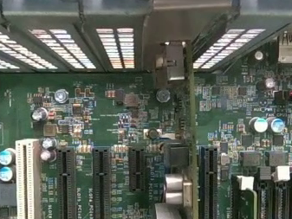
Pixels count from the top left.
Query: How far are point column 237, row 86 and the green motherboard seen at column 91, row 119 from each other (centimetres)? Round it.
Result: About 9 centimetres
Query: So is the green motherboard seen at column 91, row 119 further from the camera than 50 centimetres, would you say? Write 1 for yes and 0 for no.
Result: 0
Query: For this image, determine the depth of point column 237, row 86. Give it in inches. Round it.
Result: About 8 inches
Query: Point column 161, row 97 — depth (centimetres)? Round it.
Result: About 20 centimetres
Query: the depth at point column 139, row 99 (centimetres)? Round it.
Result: About 20 centimetres
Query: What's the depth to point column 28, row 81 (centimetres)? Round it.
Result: About 20 centimetres
